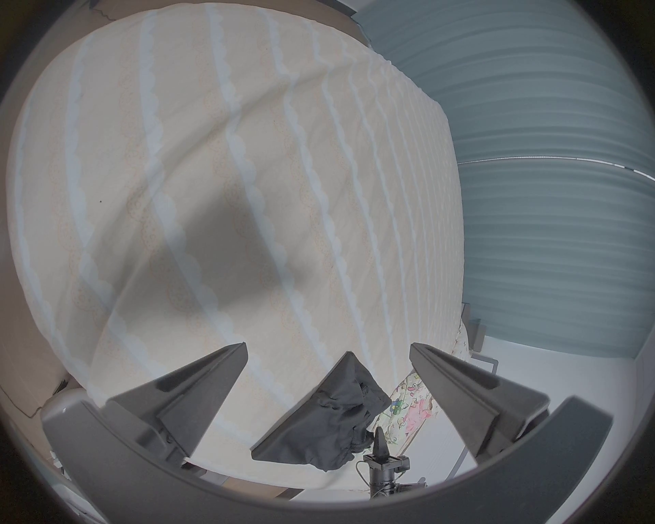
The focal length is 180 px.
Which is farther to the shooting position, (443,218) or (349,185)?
(443,218)

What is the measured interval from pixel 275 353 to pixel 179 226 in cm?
15.6

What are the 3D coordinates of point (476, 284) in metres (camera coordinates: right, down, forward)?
(1.374, 0.203, 1.305)

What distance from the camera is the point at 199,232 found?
0.398ft

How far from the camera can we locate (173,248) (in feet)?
0.357

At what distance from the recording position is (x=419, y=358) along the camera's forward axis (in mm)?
79

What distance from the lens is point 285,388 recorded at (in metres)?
0.189

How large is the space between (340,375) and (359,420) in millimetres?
156

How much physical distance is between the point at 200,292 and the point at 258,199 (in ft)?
0.317

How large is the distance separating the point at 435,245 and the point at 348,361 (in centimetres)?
45.0

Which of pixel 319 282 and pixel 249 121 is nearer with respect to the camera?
pixel 249 121

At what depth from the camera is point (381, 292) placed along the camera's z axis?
30.5 centimetres

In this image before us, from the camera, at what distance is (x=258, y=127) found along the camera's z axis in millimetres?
139

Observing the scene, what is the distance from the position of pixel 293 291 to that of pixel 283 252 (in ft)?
0.143

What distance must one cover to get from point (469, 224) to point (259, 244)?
62.07 inches

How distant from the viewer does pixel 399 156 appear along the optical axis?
12.52 inches

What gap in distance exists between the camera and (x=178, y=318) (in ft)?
0.375

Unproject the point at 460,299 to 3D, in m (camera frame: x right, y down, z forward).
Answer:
(0.988, 0.271, 1.093)

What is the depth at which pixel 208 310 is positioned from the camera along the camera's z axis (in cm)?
13.1

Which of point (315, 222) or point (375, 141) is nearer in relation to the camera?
point (315, 222)

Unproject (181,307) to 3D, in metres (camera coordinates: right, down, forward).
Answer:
(-0.116, 0.037, 0.116)

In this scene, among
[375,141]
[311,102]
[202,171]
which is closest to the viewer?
[202,171]

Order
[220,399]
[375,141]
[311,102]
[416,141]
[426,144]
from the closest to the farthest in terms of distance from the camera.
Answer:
[220,399] → [311,102] → [375,141] → [416,141] → [426,144]
